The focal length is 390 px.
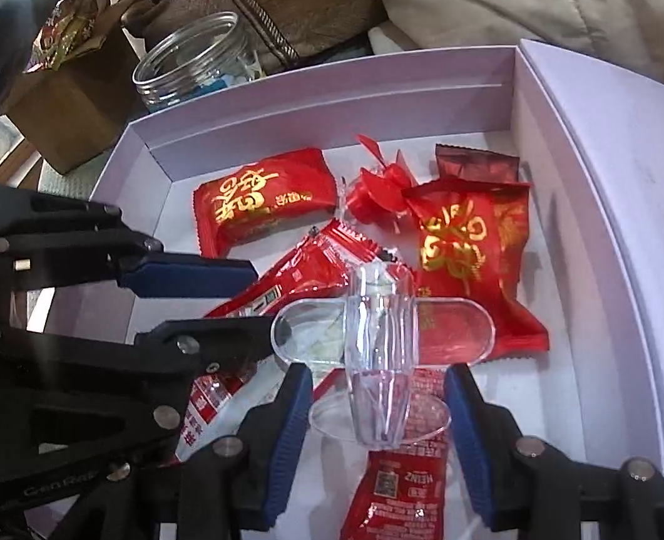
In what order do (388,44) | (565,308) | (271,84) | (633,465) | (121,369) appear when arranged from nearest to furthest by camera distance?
(633,465) < (121,369) < (565,308) < (271,84) < (388,44)

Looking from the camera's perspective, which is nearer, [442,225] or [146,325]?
[442,225]

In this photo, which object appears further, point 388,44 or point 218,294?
point 388,44

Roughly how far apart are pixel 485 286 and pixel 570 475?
0.076 meters

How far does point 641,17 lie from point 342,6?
0.213m

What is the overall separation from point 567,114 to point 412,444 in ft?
0.435

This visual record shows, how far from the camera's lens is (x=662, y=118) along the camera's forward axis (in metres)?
0.117

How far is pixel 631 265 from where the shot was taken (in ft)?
0.270

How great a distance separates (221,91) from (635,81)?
0.219 m

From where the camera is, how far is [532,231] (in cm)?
15.6

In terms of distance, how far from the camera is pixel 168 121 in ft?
0.650

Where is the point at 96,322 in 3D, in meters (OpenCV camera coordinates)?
(-0.122, 0.027, 0.170)

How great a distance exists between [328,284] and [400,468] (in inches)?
3.11

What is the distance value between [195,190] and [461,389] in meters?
0.180

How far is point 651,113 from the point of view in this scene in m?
0.118

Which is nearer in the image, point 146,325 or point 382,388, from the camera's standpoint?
point 382,388

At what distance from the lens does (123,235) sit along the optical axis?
133mm

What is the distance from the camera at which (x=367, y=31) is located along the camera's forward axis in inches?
10.71

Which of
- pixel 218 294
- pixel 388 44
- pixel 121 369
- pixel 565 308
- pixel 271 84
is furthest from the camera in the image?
pixel 388 44

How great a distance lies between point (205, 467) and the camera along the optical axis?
0.071 metres

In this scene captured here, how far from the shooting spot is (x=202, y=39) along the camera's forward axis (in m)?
0.208

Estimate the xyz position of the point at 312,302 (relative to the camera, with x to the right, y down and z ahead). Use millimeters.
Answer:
(-7, 12, 137)

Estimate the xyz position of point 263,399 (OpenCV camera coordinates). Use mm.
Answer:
(-27, 50, 143)
